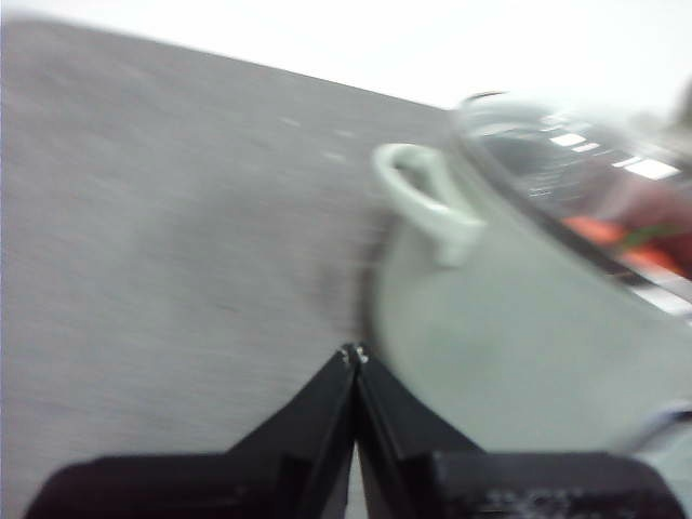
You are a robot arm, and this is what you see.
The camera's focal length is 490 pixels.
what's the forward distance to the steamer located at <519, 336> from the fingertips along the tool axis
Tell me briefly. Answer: Looks like 0.058 m.
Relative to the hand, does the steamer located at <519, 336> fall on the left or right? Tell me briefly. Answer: My answer: right.
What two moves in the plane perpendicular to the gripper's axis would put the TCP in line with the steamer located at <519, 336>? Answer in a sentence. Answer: Shift 0.066 m right and 0.026 m down.
